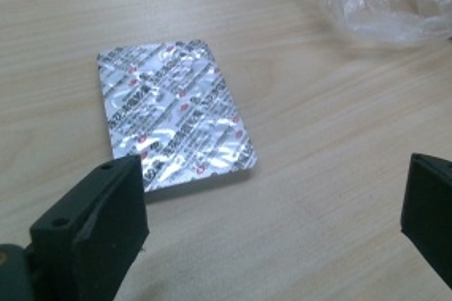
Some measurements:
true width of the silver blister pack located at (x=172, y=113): 5.7 centimetres
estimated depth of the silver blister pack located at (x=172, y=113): 15.6 centimetres
